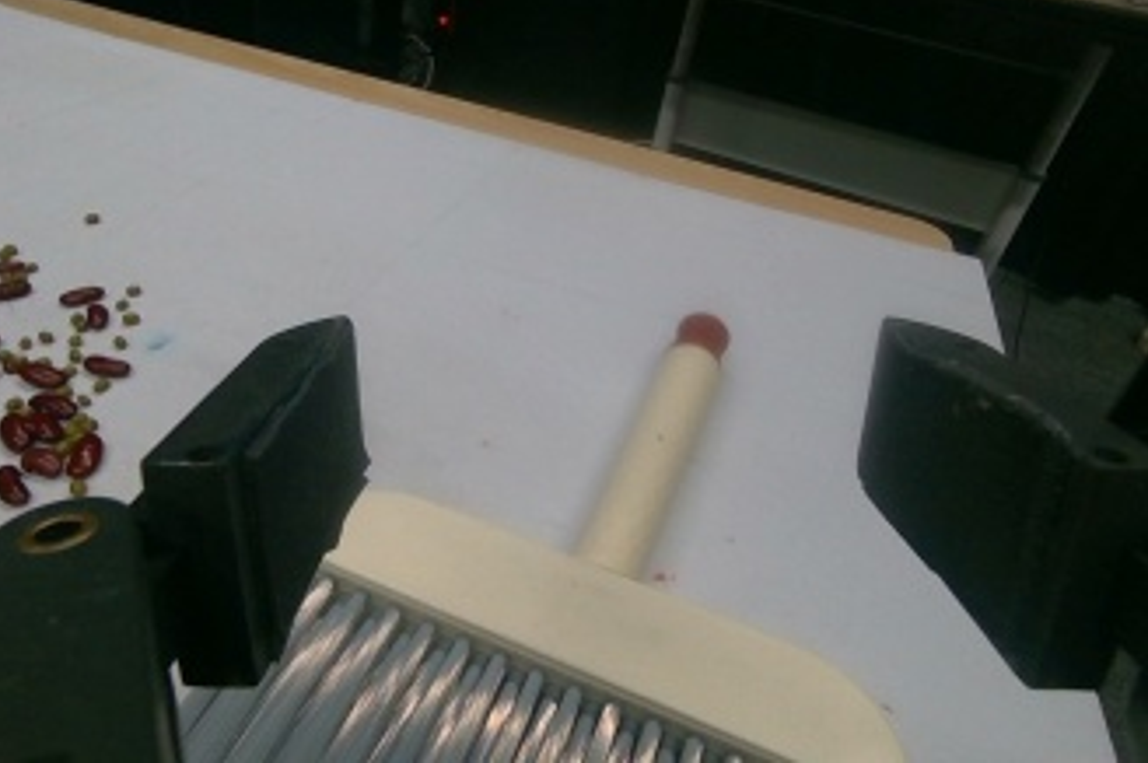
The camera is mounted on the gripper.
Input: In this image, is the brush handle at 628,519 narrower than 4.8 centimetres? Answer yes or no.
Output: yes
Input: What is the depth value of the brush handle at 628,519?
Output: It's 24.4 centimetres away.
